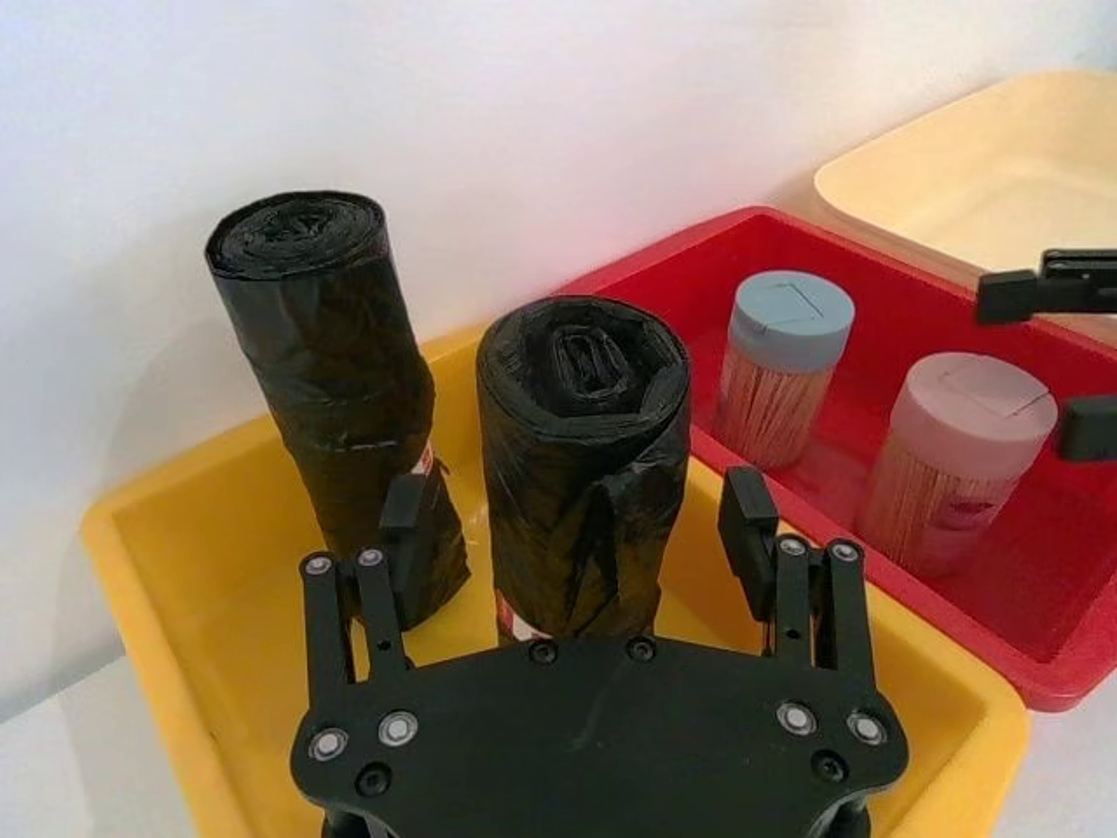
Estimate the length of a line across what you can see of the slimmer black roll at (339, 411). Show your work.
True size ≈ 4.8 cm
Edge pixels: (281, 435), (432, 375)
Size in pixels = √((432 - 281)² + (435 - 375)²) = 162 px
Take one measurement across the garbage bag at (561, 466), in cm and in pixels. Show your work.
True size ≈ 4.1 cm
Edge pixels: (484, 468), (686, 464)
Size in pixels = √((686 - 484)² + (468 - 464)²) = 202 px
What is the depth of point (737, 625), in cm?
25.2
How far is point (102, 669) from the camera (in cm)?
26.1
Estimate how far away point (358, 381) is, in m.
0.19
